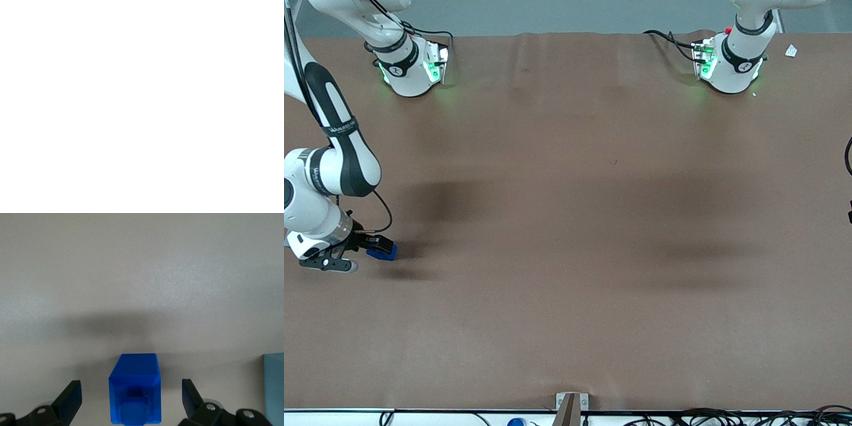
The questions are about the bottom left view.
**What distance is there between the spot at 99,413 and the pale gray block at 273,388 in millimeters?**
approximately 214 millimetres

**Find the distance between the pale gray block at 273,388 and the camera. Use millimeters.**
approximately 194 millimetres

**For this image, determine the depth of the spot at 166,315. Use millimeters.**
approximately 211 millimetres

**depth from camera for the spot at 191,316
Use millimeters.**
approximately 211 millimetres

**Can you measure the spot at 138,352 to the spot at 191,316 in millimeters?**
approximately 80 millimetres

